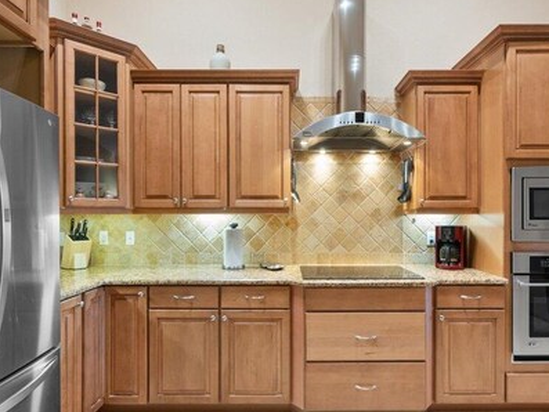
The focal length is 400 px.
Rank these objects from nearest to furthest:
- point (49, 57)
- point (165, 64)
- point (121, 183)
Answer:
point (49, 57) → point (121, 183) → point (165, 64)

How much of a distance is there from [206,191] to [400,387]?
1.89 m

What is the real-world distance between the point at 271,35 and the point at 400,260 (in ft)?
7.18

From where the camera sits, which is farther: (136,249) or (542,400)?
(136,249)

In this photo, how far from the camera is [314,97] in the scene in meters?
3.33

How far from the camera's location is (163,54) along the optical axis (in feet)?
11.2

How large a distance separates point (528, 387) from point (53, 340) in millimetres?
2748

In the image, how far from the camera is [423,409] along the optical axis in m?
2.42

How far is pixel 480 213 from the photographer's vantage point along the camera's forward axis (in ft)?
9.22

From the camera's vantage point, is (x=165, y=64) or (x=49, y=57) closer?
(x=49, y=57)

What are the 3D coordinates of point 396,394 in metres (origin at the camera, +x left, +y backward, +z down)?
(-0.78, -2.43, 1.20)

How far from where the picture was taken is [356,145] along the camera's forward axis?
309cm

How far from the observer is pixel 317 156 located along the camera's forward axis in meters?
3.29

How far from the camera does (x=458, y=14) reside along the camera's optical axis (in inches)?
131

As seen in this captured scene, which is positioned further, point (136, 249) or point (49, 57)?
point (136, 249)

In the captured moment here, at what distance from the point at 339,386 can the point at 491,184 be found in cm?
170

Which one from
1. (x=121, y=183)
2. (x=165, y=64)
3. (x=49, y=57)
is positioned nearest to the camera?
(x=49, y=57)

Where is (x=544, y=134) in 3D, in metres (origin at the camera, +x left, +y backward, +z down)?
(-1.75, -2.46, -0.46)

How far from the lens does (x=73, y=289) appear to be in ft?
7.49

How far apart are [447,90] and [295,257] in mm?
1749

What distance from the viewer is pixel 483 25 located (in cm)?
330

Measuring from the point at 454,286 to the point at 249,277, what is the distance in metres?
1.37

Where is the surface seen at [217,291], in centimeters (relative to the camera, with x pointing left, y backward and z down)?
(37, -261, 56)
